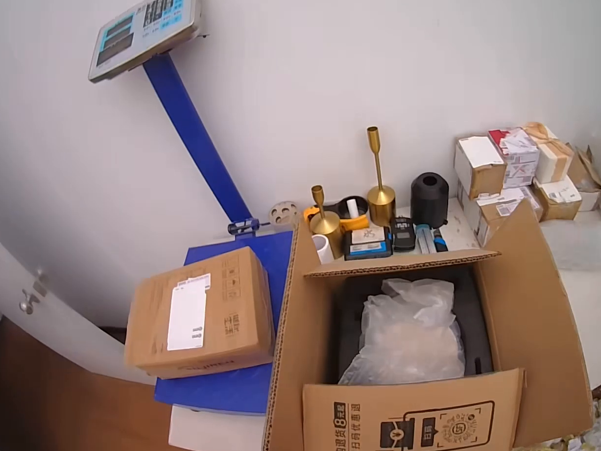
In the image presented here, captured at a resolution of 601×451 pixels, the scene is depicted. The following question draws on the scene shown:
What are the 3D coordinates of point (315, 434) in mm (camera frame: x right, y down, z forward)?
(14, 233, 277)

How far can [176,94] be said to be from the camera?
503 mm

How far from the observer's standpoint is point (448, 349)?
1.146ft

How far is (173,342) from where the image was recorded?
45.6 cm

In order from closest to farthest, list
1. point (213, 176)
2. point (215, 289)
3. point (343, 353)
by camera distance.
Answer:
1. point (343, 353)
2. point (215, 289)
3. point (213, 176)

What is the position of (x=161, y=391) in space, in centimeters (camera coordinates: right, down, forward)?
(-28.3, 34.0, 49.6)

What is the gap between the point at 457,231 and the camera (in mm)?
673

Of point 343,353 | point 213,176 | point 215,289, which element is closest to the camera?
point 343,353

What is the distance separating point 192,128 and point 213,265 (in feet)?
0.906

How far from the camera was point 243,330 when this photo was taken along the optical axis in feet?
1.469

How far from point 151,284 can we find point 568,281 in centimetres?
90.8

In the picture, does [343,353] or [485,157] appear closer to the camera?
[343,353]

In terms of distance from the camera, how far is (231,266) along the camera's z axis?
1.770 ft

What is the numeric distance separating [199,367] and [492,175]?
673mm

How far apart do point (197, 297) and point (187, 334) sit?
0.243 ft

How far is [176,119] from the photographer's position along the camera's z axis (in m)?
0.535

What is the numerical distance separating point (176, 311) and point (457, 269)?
48.8cm

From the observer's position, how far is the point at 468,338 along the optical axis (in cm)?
34.3

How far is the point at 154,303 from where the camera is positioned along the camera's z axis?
1.737 ft

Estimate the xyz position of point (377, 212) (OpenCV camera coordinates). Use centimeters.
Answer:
(19.1, -3.1, 73.4)

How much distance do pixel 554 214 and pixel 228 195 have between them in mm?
771

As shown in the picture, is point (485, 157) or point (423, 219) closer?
point (485, 157)
